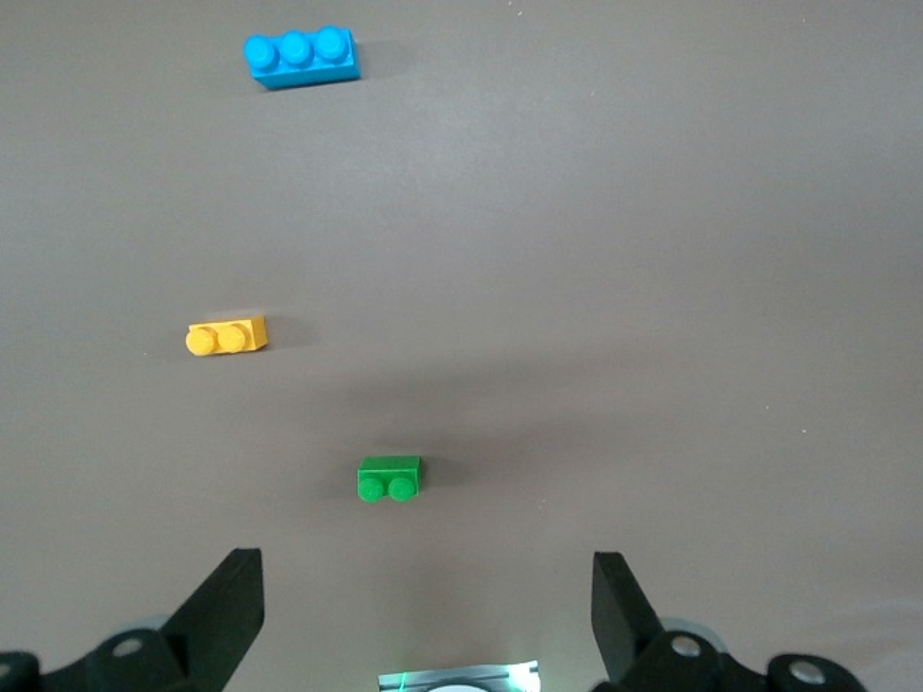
[request] For an observer opposite the camera and looking at it, does the green brick at column 392, row 476 appear to the left of the yellow block at column 235, row 335?
[reply] yes
[request] Which side of the green brick at column 392, row 476 is the yellow block at column 235, row 335 on, right or left?
[reply] left
